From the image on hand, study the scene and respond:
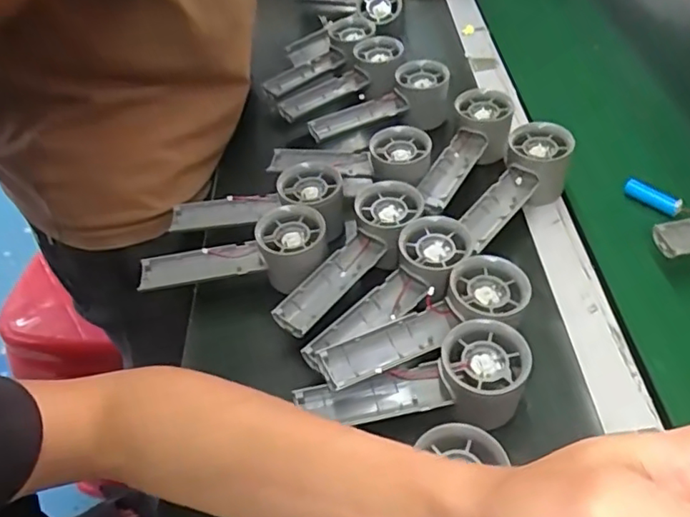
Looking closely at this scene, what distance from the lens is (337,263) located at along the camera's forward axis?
47.1 centimetres

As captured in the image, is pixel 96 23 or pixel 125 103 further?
pixel 125 103

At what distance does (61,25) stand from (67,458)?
32.3cm

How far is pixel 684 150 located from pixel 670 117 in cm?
8.6

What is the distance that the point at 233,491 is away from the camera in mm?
278

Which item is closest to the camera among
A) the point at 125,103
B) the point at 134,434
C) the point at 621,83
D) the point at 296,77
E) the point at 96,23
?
the point at 134,434

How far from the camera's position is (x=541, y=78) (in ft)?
3.585

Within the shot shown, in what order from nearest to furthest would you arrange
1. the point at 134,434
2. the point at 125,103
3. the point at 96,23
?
the point at 134,434
the point at 96,23
the point at 125,103

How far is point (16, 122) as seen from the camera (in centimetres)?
48.0

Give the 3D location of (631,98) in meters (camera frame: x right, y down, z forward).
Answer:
(0.578, -0.323, 1.140)

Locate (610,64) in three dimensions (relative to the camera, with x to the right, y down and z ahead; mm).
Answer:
(514, -375, 1091)

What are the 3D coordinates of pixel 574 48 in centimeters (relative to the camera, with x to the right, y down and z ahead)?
(42.5, -39.0, 104.7)

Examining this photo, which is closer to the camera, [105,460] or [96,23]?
[105,460]

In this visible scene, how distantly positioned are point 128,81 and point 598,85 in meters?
0.950

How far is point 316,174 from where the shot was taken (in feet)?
1.676

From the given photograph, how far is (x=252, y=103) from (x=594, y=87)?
77.2 cm

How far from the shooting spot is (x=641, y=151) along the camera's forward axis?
3.979 feet

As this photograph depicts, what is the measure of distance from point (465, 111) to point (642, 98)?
77.3 cm

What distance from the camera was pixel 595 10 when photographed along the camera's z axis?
98.9 centimetres

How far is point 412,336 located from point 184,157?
11.30 inches

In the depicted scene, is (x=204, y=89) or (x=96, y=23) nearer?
(x=96, y=23)

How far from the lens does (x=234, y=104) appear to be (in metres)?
0.564

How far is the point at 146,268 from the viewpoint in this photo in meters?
0.478
